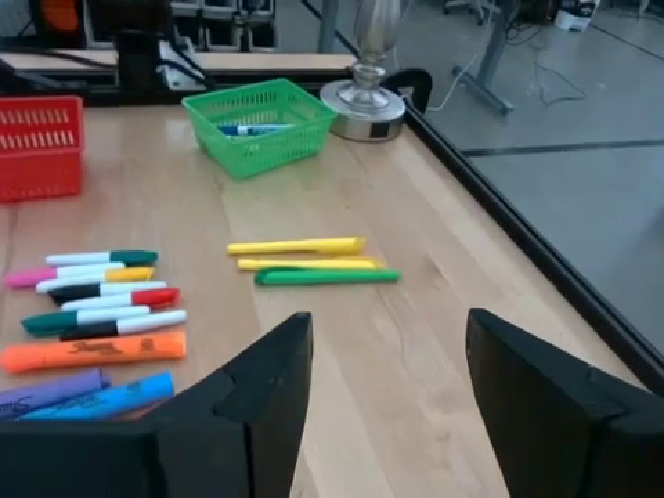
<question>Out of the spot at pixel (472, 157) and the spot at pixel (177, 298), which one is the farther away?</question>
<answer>the spot at pixel (472, 157)</answer>
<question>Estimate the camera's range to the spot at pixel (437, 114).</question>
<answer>~107.2 in</answer>
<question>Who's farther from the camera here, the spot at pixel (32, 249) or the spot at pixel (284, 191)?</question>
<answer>the spot at pixel (284, 191)</answer>
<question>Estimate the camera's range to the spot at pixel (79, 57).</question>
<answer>~25.9 in</answer>
